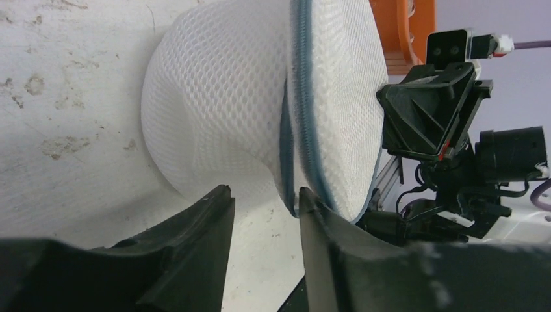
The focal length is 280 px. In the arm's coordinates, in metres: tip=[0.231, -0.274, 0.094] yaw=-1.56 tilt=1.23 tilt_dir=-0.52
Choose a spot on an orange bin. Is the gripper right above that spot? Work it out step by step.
Orange bin: pixel (404, 16)
Going straight down, the gripper lands at: (191, 188)
Gap right in the image ≈ 0.228 m
Gap up in the image ≈ 0.198 m
Image right, in the arm's axes = (cos(yaw), sin(yaw)) = (cos(-1.56), sin(-1.56)) = (0.011, -1.000)
Image up, in the arm's axes = (-sin(yaw), cos(yaw)) = (1.000, 0.011)
Move = gap right · image right + gap up · image up = 0.228 · (0.011, -1.000) + 0.198 · (1.000, 0.011) = (0.201, -0.226) m
Target = tip + move = (0.231, -0.274) + (0.201, -0.226) = (0.432, -0.500) m
Distance to move = √(0.201² + (-0.226)²) = 0.302 m
Lined up (within 0.02 m)? 0.302 ≥ 0.02, so no
